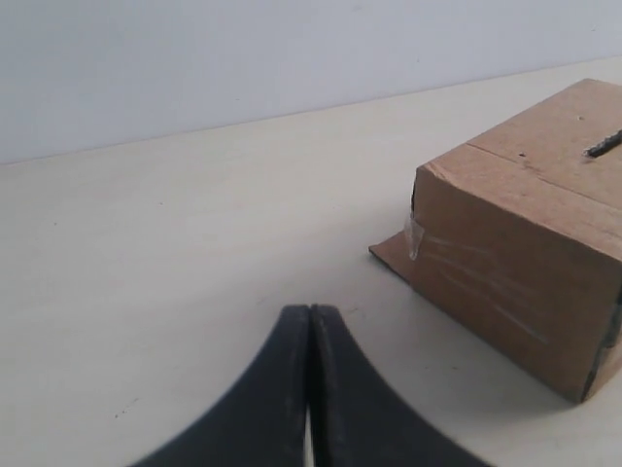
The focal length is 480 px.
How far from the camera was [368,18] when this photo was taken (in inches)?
24.09

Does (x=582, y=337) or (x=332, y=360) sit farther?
(x=582, y=337)

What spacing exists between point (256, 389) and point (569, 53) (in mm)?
770

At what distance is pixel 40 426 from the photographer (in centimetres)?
31.0

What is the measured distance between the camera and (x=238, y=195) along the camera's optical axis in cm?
51.1

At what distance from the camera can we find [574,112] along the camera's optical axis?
34.5cm

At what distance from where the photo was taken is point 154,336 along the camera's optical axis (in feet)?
1.183

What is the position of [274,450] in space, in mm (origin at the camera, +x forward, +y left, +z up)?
(61, 4, -30)

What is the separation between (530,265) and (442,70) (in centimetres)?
47.8

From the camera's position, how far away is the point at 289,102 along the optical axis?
0.663 meters

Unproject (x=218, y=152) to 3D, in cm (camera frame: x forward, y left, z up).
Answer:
(60.1, 11.4, 7.5)

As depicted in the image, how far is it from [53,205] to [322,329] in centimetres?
52.7

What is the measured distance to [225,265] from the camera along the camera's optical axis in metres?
0.417

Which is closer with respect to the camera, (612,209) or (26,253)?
(612,209)

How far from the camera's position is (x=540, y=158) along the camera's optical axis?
0.301 m

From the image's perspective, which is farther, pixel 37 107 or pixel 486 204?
pixel 37 107

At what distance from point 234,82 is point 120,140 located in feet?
0.578

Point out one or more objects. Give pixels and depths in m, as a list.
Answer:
- box (525, 282): 0.267 m
